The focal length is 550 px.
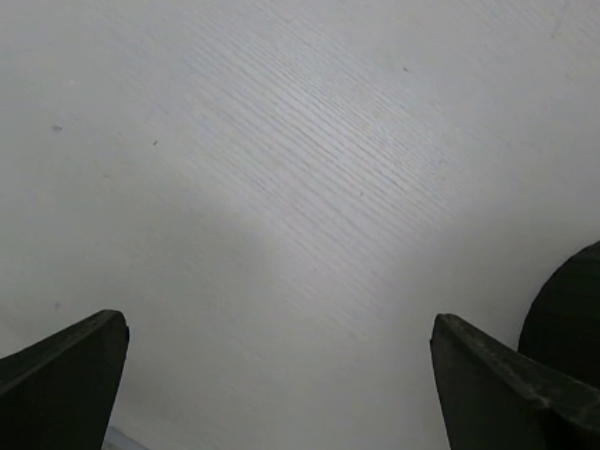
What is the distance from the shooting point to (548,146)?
38.1 centimetres

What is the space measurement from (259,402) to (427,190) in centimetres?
17.7

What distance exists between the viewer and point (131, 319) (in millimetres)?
335

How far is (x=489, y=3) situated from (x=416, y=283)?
7.46 inches

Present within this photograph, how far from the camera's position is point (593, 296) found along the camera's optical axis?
32.6 centimetres

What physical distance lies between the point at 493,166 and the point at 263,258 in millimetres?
167

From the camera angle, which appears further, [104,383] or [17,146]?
[17,146]

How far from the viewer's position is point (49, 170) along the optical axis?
12.81 inches

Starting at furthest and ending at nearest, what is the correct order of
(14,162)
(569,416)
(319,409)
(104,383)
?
1. (319,409)
2. (14,162)
3. (104,383)
4. (569,416)

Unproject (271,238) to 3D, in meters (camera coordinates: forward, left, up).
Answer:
(0.349, 0.018, -0.009)

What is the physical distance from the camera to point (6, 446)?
8.7 cm

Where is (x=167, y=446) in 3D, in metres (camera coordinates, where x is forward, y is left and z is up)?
(0.341, 0.084, -0.141)

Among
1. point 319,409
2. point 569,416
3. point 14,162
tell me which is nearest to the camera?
point 569,416

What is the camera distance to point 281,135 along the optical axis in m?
0.349

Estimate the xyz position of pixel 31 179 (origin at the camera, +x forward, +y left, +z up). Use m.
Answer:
(0.324, 0.158, 0.027)

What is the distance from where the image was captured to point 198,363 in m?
0.343

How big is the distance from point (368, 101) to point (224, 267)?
0.459 feet

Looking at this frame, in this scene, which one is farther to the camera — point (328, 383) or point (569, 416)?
point (328, 383)

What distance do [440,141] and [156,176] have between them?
183 mm

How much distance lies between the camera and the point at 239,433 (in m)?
0.349

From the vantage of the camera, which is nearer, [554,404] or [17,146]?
[554,404]

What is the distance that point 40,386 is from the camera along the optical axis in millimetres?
98

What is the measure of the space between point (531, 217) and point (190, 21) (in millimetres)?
257
